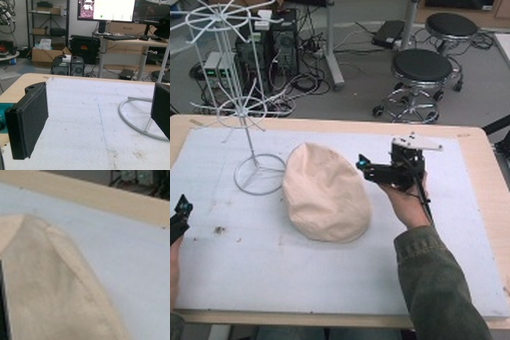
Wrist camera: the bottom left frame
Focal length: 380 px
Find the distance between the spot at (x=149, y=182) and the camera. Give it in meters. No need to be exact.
The depth is 1.72 m.
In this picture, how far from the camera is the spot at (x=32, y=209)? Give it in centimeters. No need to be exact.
Its depth is about 44 cm.
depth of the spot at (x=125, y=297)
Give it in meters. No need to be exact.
I'd estimate 0.30 m.
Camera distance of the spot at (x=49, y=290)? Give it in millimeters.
210 mm from the camera.
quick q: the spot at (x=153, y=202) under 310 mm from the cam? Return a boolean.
false
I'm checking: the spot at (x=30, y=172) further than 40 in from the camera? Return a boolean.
false
